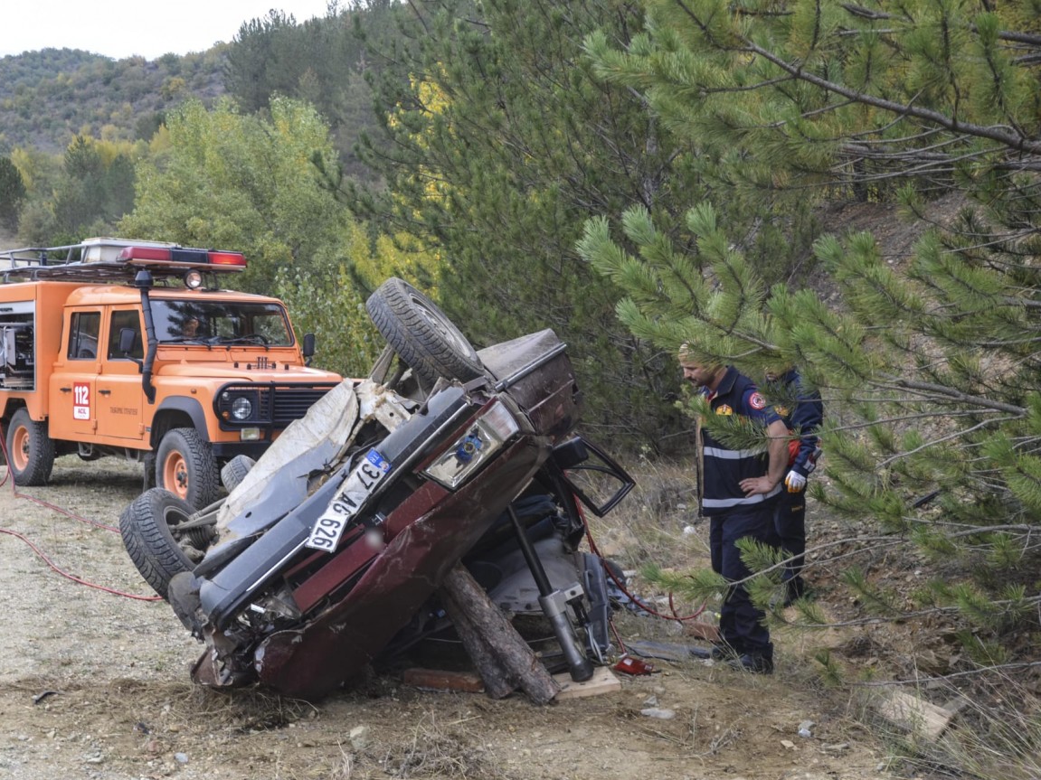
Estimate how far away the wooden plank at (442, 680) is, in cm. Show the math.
Endpoints: (402, 677), (482, 683)
Physical size ≈ 36.5 cm
Size in the image = √((482 - 402)² + (683 - 677)²) = 80 px
Focal length ≈ 1040 px
Distance from the camera = focal length · physical size / size in the image = 1040 · 36.5 / 80 = 474.5 cm
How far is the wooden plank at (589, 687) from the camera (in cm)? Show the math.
Endpoints: (556, 697), (621, 685)
Physical size ≈ 29.2 cm
Size in the image = √((621 - 556)² + (697 - 685)²) = 66 px
Distance from the camera = focal length · physical size / size in the image = 1040 · 29.2 / 66 = 460.1 cm
